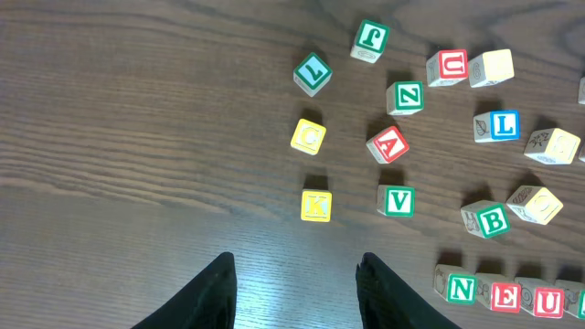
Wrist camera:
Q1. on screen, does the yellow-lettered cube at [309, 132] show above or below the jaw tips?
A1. above

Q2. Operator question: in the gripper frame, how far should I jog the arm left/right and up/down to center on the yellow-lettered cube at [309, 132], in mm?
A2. right by 16 mm and down by 33 mm

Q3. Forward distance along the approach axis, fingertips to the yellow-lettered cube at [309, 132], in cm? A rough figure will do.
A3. 22 cm

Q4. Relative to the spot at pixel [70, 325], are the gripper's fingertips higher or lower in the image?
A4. higher

